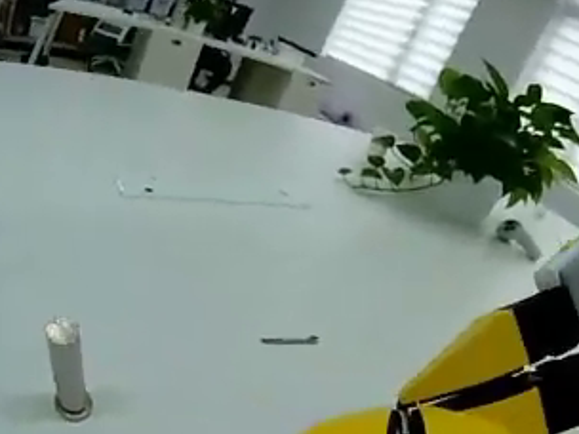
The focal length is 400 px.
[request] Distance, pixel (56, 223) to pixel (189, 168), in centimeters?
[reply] approx. 25.9 centimetres
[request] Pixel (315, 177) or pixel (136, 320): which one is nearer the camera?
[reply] pixel (136, 320)
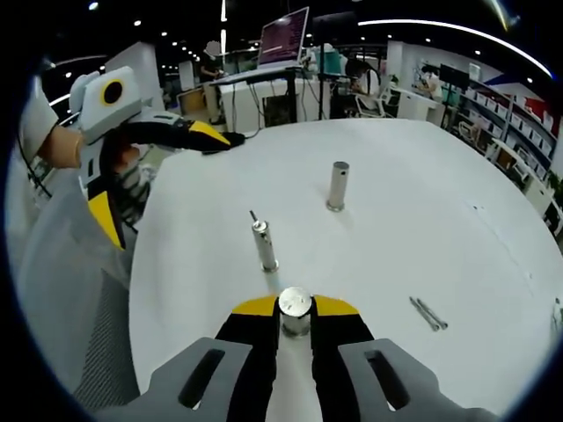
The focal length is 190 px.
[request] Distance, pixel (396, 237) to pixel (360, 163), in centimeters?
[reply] approx. 18.4 centimetres
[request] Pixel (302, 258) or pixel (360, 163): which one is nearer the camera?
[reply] pixel (302, 258)
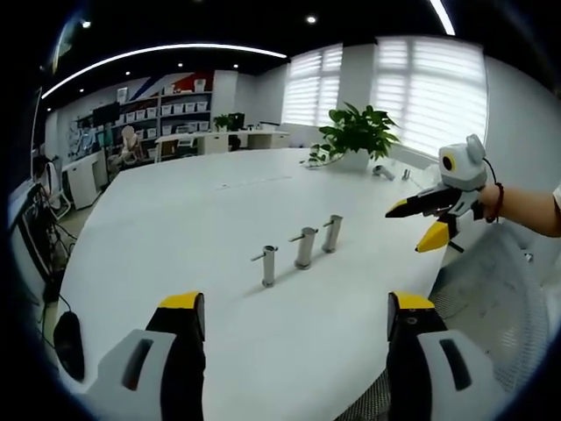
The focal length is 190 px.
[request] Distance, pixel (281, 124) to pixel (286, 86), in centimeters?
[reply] approx. 101.3 centimetres
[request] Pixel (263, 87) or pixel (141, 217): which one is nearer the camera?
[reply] pixel (141, 217)
